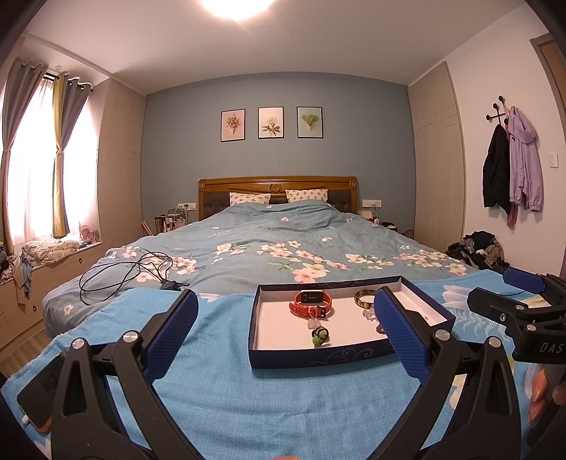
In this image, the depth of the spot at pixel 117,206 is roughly 2.00 m.
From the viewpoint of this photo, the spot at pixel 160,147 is 2.35 m away.
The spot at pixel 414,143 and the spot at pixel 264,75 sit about 2.07 m from each other.
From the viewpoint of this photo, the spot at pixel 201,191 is 2.37 m away.
